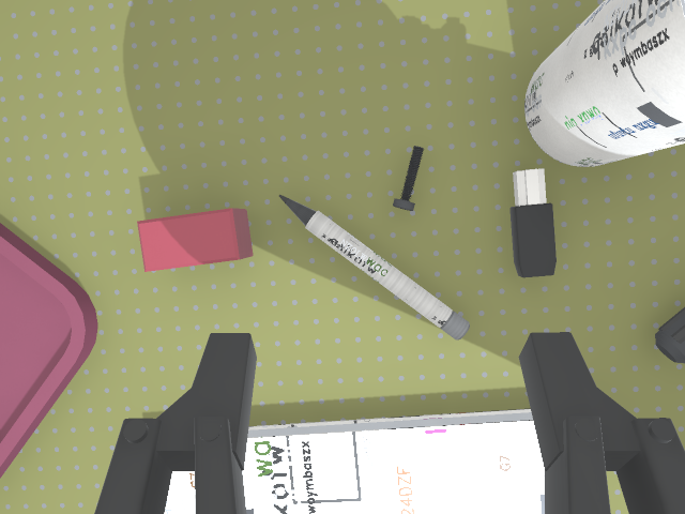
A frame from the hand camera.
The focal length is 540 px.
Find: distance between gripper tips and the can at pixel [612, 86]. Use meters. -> 0.097 meters.
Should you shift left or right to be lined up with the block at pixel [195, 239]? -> Left.
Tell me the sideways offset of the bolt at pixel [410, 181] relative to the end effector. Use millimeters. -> 18 millimeters to the right.
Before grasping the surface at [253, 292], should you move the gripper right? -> No.
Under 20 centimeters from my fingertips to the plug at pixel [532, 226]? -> Yes.
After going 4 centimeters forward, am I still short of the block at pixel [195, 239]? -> Yes.
